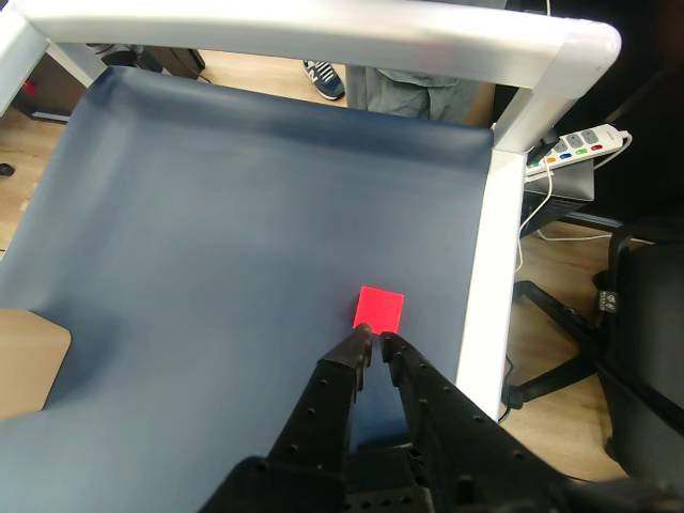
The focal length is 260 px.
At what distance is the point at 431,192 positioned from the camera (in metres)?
0.205

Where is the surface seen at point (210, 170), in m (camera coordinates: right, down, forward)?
(-0.105, -0.073, 0.223)

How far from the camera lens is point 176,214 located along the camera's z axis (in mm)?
216

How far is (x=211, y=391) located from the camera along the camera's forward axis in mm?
185

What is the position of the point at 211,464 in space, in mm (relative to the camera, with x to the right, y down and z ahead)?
(-82, 138, 175)

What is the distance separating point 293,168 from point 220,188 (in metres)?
0.063

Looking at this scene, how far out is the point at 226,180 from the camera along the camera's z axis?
0.220 m

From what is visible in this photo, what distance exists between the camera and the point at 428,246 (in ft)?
0.644

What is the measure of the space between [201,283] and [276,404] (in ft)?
0.341

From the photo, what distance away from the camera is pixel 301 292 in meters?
0.196

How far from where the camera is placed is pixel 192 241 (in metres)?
0.210

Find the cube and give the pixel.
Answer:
(378, 309)

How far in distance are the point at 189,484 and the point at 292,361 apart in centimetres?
10.2

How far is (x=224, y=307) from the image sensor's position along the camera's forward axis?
0.646 ft

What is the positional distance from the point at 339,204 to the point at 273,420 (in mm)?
162
